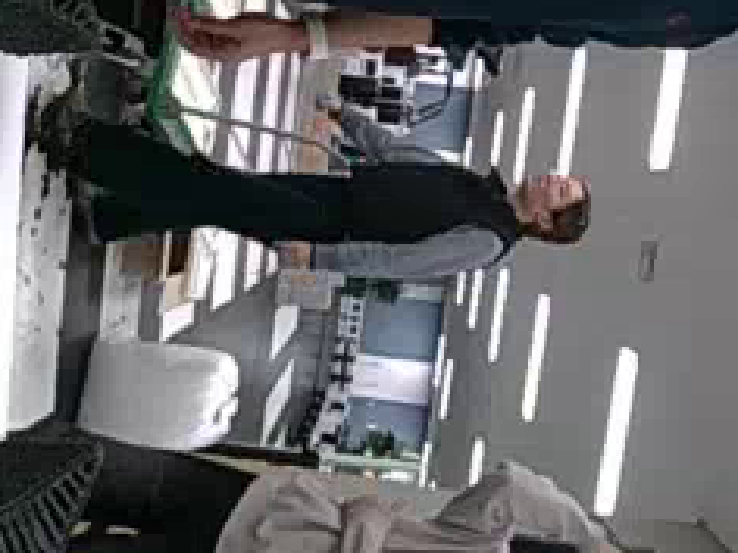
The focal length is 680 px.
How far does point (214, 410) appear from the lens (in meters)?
2.50

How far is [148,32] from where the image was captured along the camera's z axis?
0.43 m

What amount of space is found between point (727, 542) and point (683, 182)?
196.4 centimetres

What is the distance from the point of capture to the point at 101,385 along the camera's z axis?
249.6 cm

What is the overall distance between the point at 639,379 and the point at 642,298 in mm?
512

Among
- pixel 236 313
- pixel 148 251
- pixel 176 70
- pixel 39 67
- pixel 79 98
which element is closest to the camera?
pixel 39 67

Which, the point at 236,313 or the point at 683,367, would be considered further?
the point at 236,313

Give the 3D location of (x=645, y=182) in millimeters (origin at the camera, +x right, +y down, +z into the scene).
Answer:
(1836, -628, 4517)

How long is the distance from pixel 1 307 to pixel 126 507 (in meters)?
1.10

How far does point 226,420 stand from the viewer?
264.6 cm

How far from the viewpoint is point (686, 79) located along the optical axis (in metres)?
4.07

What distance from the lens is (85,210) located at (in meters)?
2.35

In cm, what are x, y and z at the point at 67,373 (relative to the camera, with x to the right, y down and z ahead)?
(-106.5, 34.1, 237.7)

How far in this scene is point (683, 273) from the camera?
378.1cm

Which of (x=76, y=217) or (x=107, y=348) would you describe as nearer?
(x=76, y=217)

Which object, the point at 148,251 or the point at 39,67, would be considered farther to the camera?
the point at 148,251

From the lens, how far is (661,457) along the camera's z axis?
12.251 ft

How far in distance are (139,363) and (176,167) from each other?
0.85 meters

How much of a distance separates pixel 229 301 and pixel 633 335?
2.73m

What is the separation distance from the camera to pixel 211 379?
2.49m

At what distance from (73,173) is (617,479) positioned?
359.5cm

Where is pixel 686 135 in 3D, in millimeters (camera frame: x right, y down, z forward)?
(1857, -829, 3970)

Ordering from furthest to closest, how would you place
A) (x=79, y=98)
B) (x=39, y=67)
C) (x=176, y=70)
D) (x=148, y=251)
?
1. (x=148, y=251)
2. (x=176, y=70)
3. (x=79, y=98)
4. (x=39, y=67)
